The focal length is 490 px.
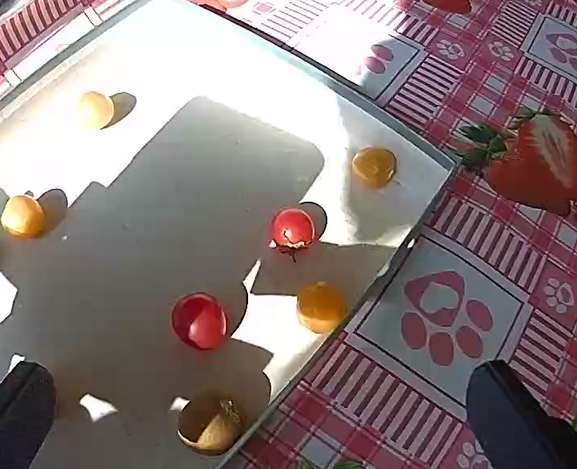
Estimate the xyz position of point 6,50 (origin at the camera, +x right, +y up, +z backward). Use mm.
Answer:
(-169, 111, -247)

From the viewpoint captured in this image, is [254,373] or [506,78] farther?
[506,78]

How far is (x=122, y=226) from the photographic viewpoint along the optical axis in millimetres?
229

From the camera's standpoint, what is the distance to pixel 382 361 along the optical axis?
208 millimetres

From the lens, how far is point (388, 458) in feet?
0.62

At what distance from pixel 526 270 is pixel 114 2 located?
0.30 metres

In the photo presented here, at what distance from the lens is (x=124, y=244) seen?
22.5cm

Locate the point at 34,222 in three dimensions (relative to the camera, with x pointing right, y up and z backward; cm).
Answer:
(-12.2, 0.6, -21.6)

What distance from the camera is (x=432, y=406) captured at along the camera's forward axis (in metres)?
0.20

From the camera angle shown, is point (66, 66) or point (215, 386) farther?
point (66, 66)

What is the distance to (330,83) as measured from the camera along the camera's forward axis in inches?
9.37

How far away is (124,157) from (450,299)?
0.587 feet

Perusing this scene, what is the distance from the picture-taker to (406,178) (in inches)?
9.57

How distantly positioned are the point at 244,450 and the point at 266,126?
16.4cm

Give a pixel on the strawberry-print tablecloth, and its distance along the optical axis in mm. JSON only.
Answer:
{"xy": [438, 320], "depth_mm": 217}

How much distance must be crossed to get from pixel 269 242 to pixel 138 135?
0.09 m

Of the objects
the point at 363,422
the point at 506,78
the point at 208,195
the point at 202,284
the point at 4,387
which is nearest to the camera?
the point at 4,387

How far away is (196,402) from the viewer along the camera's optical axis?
0.18 metres
